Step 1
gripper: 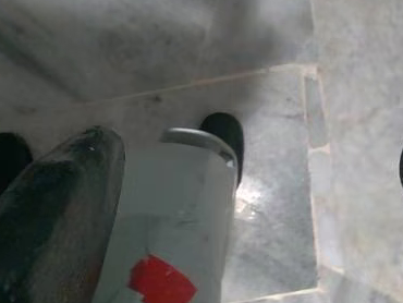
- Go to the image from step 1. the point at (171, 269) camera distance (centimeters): 13.9
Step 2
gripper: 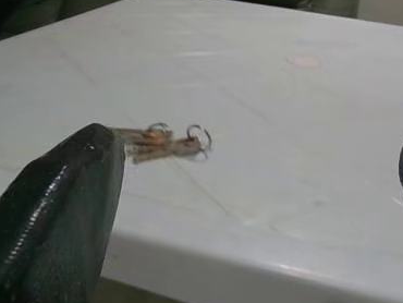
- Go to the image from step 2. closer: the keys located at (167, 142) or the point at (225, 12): keys located at (167, 142)
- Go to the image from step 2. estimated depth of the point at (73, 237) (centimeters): 7.4
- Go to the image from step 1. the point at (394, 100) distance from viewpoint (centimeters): 61.4
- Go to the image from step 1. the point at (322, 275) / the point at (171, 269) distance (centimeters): 57.8
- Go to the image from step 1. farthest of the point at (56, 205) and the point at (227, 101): point at (227, 101)
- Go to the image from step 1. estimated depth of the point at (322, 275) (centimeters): 66.4
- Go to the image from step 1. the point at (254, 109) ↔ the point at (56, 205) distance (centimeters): 57.3
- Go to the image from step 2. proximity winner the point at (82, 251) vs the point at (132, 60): point at (82, 251)
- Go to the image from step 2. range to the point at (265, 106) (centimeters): 44.0
